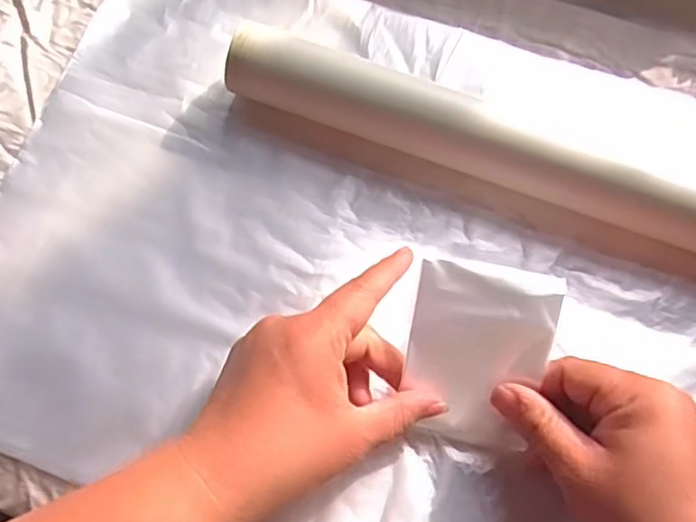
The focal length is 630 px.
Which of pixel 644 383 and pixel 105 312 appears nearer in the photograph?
pixel 644 383

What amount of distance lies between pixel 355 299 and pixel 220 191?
11.8cm

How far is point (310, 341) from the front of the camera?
9.98 inches

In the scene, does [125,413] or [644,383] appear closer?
[644,383]

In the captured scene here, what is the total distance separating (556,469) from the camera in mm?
263

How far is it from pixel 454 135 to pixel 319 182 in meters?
0.08

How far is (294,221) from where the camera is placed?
1.113ft

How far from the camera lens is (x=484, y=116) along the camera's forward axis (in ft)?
1.09

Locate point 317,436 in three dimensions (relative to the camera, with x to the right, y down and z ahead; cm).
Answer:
(-1.2, 7.1, 25.2)

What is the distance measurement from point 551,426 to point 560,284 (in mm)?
63

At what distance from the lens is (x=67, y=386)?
12.23 inches

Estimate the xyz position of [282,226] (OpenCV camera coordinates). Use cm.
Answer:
(-3.6, -1.9, 33.8)

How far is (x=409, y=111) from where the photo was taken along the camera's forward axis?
1.108 feet

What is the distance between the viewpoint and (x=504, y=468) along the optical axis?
0.992 feet

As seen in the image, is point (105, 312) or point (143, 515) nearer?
point (143, 515)

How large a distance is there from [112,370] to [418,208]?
0.594 ft

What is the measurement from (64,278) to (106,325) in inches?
1.35

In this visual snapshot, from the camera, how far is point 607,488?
0.25 m

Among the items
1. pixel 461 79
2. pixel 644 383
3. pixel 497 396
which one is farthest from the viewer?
pixel 461 79

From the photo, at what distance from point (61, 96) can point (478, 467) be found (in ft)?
0.99

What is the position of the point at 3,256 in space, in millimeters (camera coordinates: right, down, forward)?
(-181, -2, 328)

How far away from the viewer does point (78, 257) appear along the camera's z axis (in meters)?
0.33

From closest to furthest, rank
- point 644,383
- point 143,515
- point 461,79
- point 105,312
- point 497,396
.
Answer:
1. point 143,515
2. point 644,383
3. point 497,396
4. point 105,312
5. point 461,79
